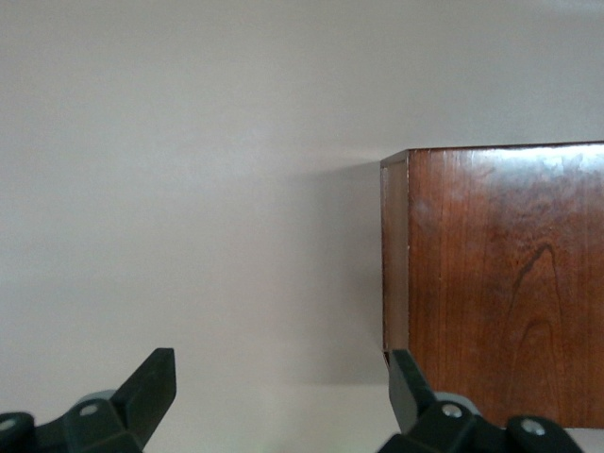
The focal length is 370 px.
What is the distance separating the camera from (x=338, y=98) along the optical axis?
616 mm

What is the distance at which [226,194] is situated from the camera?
64.7cm

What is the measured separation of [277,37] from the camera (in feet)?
2.00

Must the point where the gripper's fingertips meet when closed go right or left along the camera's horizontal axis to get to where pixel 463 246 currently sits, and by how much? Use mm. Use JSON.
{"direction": "right", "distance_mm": 195}

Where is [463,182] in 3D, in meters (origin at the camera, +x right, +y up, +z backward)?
(0.181, 0.055, -0.414)

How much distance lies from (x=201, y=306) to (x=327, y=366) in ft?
0.84

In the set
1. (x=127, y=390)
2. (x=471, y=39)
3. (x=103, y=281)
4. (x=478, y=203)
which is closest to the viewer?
(x=127, y=390)

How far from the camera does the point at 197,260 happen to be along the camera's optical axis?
664mm

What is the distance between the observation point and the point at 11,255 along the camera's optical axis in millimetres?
684

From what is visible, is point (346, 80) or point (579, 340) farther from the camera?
point (346, 80)

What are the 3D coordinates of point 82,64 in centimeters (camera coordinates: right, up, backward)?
(-39.0, 29.1, -63.5)

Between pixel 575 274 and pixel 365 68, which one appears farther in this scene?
pixel 365 68

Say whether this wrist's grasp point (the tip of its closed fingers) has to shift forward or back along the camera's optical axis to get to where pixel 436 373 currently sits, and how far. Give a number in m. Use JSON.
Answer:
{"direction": "forward", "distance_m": 0.279}

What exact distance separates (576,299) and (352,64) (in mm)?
468

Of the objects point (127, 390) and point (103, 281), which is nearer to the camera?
point (127, 390)

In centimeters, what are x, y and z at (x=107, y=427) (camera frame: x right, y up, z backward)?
(-5.6, -5.6, -10.3)

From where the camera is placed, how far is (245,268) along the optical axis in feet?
2.17

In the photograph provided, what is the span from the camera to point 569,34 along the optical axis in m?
0.58

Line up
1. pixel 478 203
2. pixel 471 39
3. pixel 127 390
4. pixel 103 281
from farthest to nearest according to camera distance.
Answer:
1. pixel 103 281
2. pixel 471 39
3. pixel 478 203
4. pixel 127 390

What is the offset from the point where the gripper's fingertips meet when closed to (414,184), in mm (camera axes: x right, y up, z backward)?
(136, 115, -254)

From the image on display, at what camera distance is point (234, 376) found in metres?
0.69

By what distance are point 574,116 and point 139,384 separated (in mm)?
728

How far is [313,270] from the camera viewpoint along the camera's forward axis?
0.65 meters

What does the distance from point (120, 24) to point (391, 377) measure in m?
0.72

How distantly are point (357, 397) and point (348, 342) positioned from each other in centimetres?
11.0

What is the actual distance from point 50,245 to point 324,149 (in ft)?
1.76

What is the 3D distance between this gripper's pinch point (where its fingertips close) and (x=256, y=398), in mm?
589
